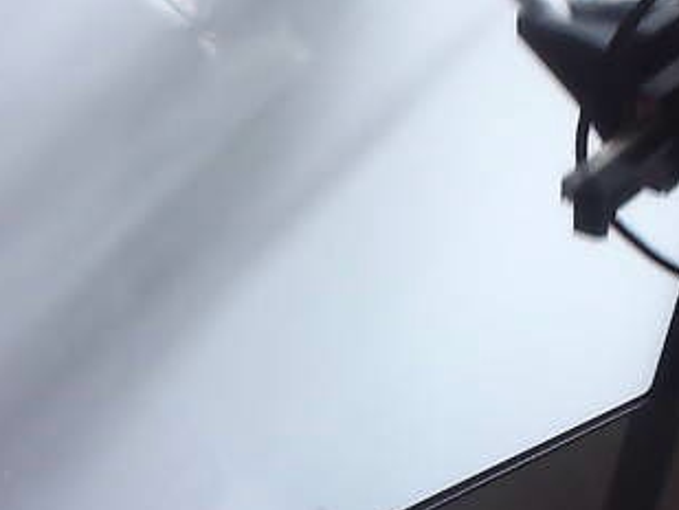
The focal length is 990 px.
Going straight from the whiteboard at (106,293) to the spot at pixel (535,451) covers 378 mm.
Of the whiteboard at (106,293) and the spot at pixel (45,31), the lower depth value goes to the spot at pixel (45,31).
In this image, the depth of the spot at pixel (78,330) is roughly 456 mm.
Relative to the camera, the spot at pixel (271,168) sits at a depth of 457 mm.
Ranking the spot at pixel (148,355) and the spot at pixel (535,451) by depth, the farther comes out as the spot at pixel (535,451).
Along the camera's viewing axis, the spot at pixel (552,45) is 356 mm out.
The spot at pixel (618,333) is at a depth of 689 mm.
